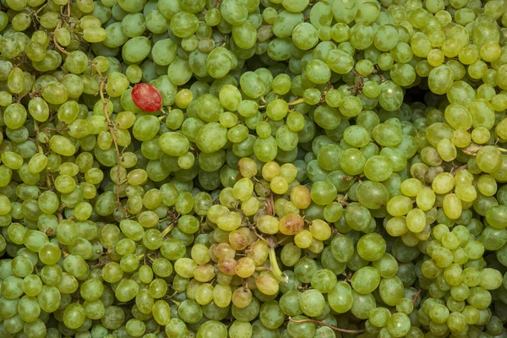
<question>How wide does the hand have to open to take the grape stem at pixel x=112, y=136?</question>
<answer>approx. 0.3 centimetres</answer>
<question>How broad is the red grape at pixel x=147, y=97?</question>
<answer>approx. 1.4 centimetres</answer>
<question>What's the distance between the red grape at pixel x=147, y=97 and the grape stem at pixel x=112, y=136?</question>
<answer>approx. 3.1 centimetres</answer>
